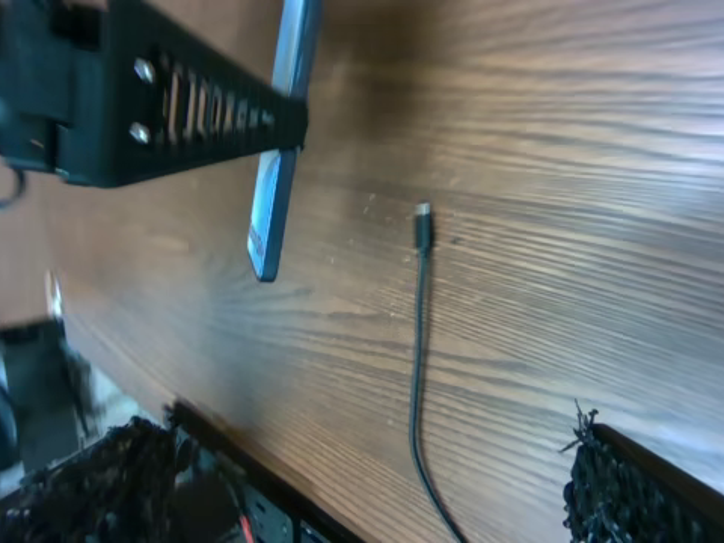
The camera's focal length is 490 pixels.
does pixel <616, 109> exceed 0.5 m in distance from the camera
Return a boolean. false
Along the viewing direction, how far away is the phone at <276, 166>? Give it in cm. 21.9 cm
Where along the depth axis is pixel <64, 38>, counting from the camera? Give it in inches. 6.5 in
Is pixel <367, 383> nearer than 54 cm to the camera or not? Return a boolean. true
